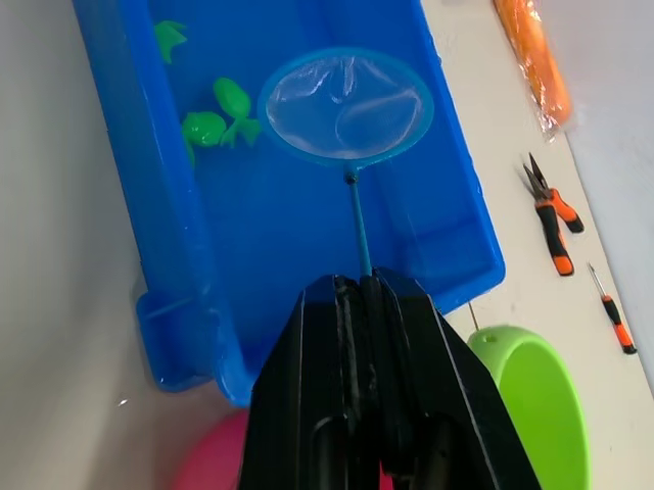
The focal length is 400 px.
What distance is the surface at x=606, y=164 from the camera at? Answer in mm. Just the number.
595
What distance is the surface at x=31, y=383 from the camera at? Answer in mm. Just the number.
154
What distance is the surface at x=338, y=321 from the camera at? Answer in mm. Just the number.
69
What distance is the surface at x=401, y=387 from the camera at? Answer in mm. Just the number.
61
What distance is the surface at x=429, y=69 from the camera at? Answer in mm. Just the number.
237
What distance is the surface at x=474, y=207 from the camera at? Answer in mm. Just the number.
242
